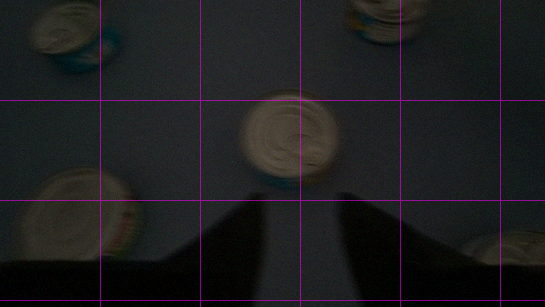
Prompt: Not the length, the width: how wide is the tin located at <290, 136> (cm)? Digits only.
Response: 8.3

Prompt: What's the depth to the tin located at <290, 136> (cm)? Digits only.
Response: 23.5

